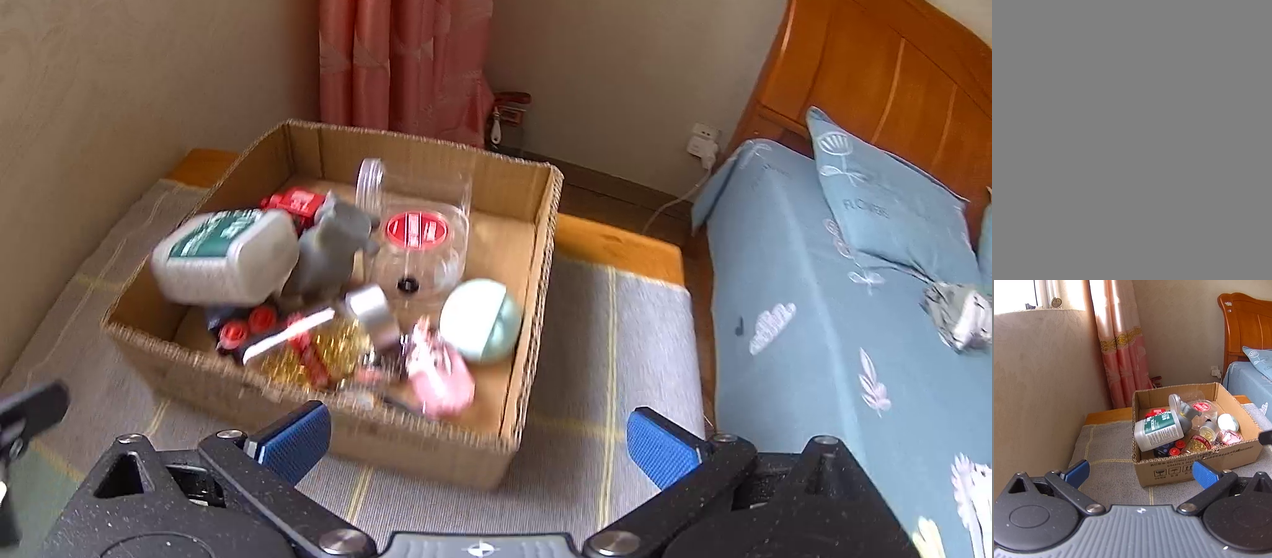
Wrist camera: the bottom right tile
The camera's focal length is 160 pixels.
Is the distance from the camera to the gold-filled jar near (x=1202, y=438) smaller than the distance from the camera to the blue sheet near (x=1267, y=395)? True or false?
True.
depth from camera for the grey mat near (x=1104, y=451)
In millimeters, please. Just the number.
362
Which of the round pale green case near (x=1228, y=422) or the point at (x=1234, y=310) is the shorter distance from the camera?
round pale green case near (x=1228, y=422)
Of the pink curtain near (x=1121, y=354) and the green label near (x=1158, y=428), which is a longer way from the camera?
pink curtain
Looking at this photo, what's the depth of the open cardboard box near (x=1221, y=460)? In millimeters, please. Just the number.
239
